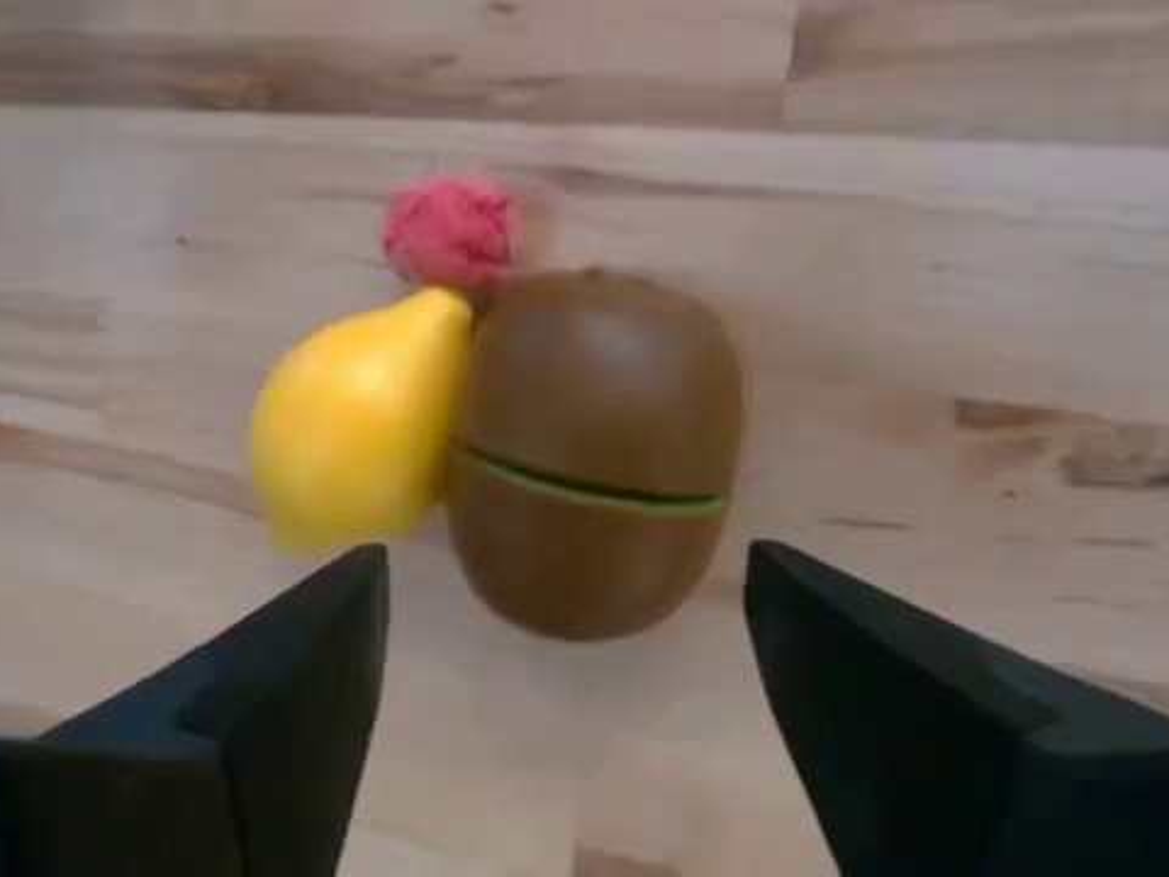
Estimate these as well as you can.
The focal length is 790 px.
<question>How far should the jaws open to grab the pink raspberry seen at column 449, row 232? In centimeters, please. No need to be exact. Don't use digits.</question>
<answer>Three centimetres</answer>
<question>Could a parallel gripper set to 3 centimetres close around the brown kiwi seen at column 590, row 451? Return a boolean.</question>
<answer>False</answer>
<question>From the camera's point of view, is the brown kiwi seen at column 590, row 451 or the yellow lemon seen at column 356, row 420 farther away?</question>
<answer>The yellow lemon</answer>
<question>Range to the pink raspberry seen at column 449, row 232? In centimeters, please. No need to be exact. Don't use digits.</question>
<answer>Fifteen centimetres</answer>
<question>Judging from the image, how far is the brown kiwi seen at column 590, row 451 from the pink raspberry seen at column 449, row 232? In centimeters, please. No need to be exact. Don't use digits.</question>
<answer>Five centimetres</answer>
